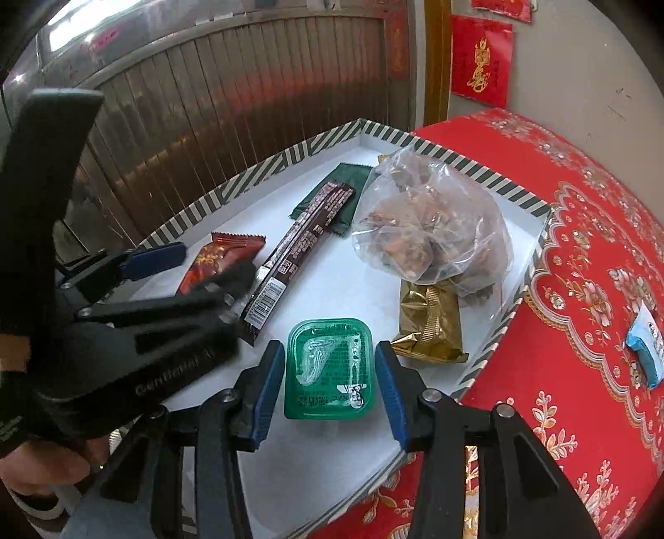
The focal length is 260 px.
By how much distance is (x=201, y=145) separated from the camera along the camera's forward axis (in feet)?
1.072

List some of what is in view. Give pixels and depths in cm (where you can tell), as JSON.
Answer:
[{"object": "small blue-and-white packet", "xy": [645, 344]}, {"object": "green lidded cup", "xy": [328, 368], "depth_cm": 11.5}, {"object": "red patterned cloth", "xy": [589, 298]}]

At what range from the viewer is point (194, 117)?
0.947 ft

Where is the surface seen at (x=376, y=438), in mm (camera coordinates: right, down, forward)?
(24, 81, 111)

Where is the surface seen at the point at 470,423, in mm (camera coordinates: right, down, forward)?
(45, 46, 63)

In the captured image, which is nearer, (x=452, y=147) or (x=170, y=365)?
(x=170, y=365)

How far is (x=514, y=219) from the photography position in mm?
178

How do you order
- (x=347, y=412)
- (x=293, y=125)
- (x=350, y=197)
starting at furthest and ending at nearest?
(x=293, y=125) → (x=350, y=197) → (x=347, y=412)

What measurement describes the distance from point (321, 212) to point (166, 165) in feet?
0.986

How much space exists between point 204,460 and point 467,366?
0.430ft

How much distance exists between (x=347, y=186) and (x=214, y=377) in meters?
0.177

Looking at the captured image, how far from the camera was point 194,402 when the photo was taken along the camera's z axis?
129 millimetres

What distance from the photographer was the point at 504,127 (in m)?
0.331

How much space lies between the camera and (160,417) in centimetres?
6.1

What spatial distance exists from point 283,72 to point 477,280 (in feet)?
1.418

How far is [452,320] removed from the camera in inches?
4.97

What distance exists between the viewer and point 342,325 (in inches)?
4.96

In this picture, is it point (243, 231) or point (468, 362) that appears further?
point (243, 231)
